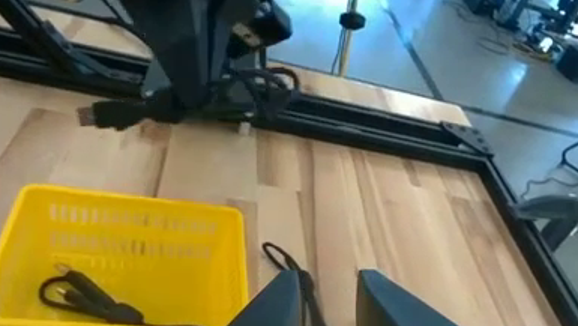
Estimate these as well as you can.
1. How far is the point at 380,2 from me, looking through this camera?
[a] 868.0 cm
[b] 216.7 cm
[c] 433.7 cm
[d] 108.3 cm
c
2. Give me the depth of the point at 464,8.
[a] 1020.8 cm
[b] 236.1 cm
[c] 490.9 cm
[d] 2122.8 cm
c
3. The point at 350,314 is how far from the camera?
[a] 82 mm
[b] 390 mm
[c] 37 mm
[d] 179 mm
b
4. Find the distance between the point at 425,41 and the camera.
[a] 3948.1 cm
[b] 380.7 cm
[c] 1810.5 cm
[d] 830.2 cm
b
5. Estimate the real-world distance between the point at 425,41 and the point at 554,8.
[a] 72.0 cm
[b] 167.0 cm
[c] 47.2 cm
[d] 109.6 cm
b
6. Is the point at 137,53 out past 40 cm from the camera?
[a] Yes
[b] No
a
